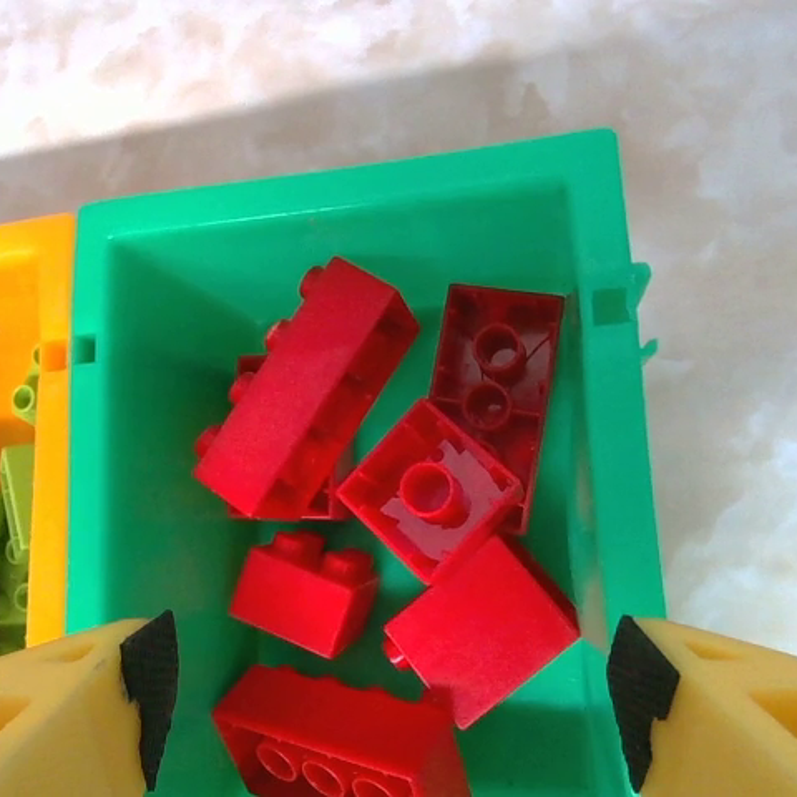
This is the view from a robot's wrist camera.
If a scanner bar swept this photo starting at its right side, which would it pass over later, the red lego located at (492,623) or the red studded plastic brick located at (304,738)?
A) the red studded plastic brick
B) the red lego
A)
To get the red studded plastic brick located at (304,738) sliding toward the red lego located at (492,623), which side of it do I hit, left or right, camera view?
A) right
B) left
B)
